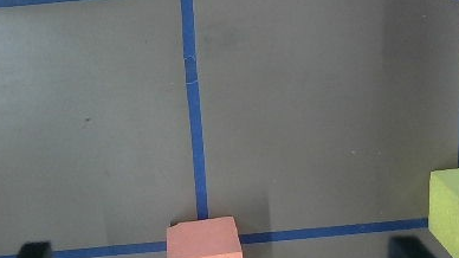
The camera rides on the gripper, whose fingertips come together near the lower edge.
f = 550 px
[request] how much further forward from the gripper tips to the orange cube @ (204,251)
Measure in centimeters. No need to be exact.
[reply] About 27 cm.
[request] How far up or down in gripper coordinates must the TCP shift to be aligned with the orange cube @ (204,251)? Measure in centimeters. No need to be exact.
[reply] Down 13 cm.
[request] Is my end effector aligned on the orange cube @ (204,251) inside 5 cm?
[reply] no
